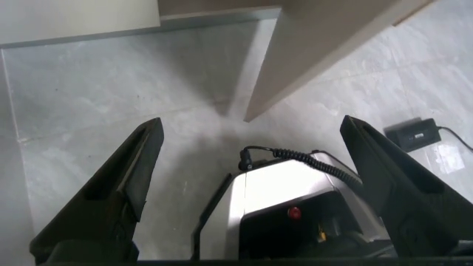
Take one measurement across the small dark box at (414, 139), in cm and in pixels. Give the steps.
Physical size ~ 9.7 cm
Edge pixels: (409, 124), (417, 149)
Apparent size = sqrt((417 - 409)**2 + (149 - 124)**2) = 26 px
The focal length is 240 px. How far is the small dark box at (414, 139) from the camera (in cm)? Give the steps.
Depth = focal length * physical size / apparent size = 240 * 9.7 / 26 = 89.5 cm
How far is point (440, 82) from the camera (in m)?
1.045
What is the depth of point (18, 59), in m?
0.685
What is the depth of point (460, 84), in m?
1.065
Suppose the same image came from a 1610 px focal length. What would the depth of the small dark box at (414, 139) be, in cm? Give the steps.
Depth = focal length * physical size / apparent size = 1610 * 9.7 / 26 = 600.7 cm
